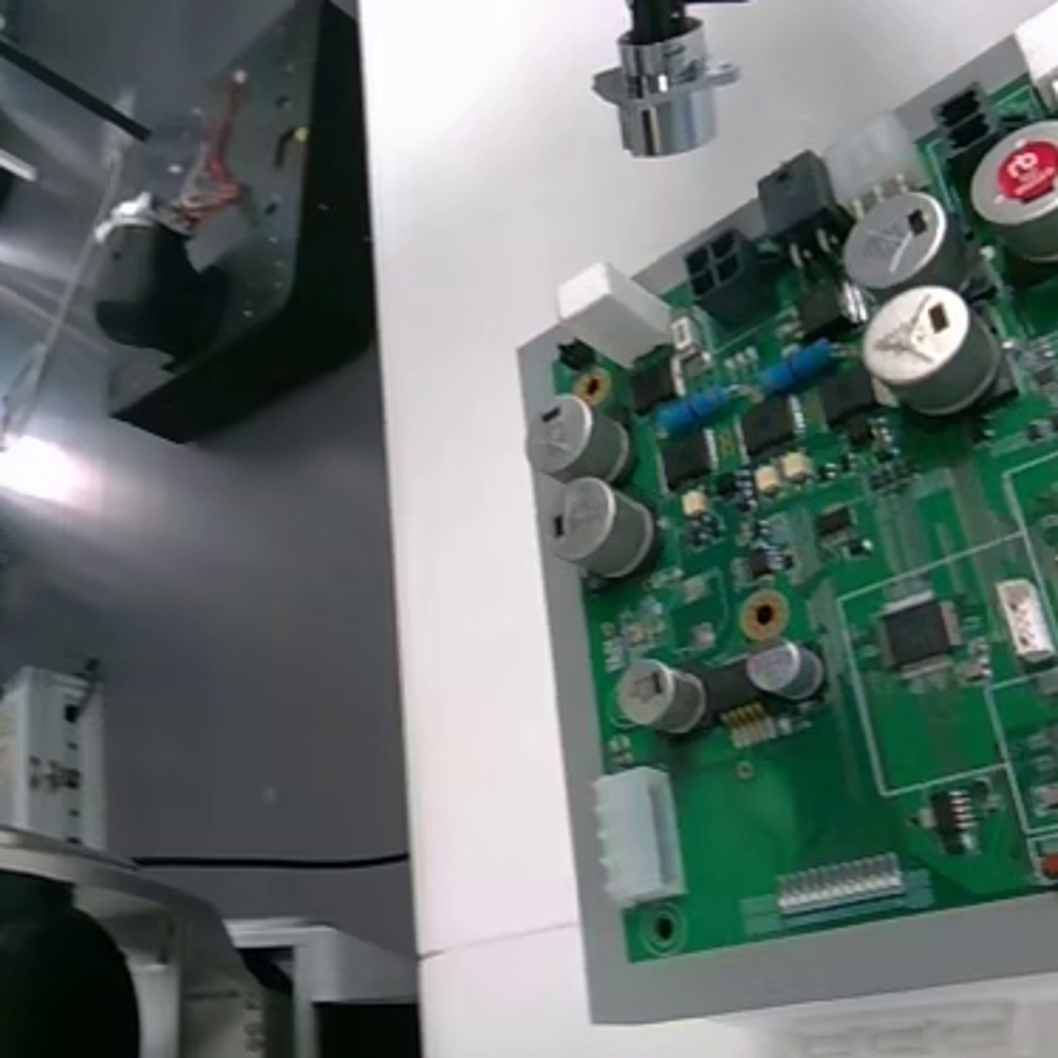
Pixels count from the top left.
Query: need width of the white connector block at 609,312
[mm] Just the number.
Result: 16
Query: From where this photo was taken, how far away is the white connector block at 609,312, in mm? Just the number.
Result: 230
